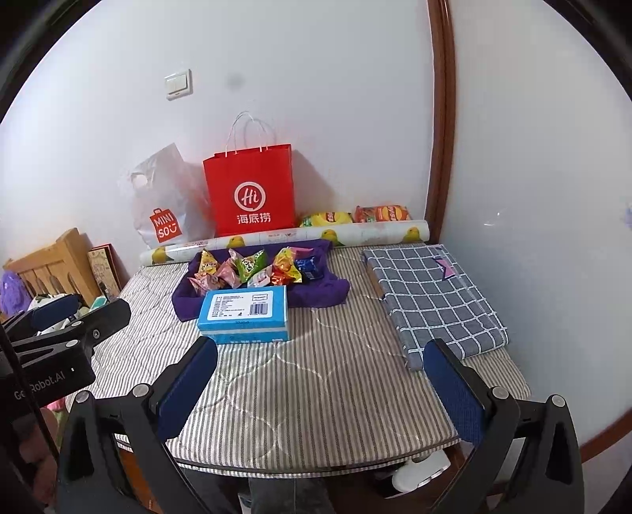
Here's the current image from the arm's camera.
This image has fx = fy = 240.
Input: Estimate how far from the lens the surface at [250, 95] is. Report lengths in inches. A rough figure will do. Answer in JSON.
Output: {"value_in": 21}
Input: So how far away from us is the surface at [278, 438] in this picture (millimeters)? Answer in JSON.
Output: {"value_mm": 265}
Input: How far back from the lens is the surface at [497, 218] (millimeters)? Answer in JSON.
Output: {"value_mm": 484}
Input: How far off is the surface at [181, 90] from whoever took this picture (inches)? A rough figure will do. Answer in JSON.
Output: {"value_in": 19}
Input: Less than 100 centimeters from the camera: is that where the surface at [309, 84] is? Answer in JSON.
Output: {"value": true}
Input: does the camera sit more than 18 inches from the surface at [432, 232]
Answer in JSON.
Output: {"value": true}
